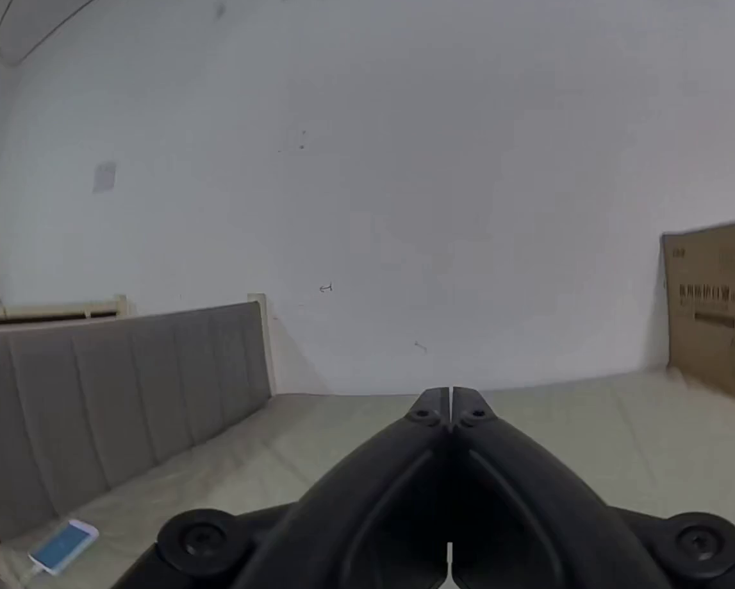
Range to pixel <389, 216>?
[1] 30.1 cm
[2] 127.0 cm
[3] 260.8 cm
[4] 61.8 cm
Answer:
[2]
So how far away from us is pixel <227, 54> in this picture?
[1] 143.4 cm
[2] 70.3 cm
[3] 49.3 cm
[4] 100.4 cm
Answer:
[1]
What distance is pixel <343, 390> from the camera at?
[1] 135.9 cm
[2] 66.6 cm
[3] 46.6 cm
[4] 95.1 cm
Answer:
[1]
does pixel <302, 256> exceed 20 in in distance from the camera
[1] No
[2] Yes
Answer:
[2]
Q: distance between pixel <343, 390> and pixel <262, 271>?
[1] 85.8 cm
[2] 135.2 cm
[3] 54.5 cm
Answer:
[3]
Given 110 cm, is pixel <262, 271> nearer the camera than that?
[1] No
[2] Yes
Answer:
[1]
